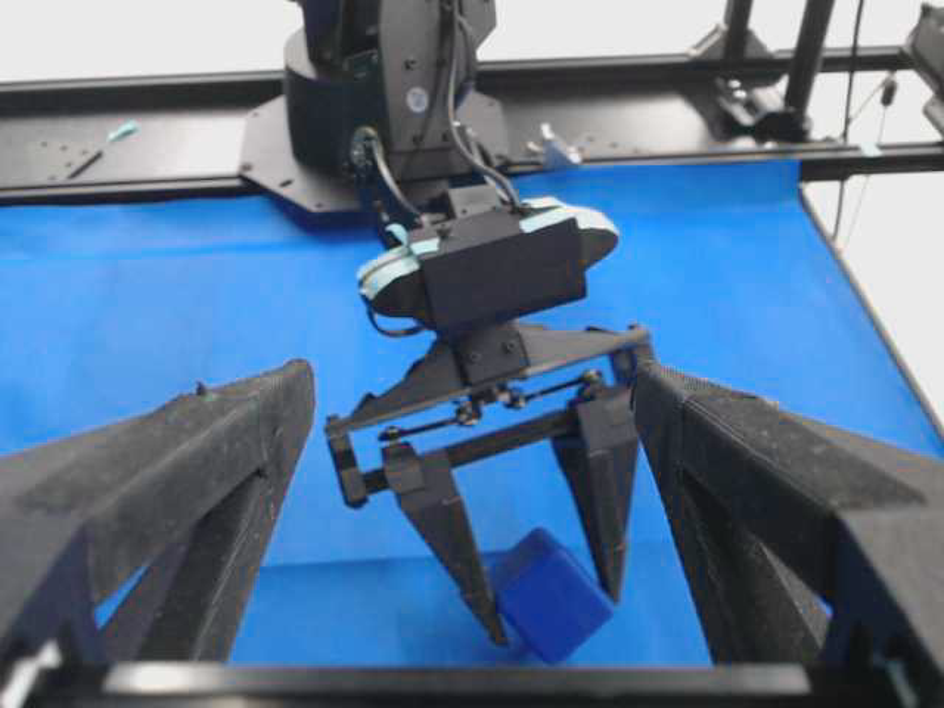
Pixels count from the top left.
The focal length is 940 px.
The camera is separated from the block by 40.6 centimetres.
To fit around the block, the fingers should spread 5.0 centimetres.
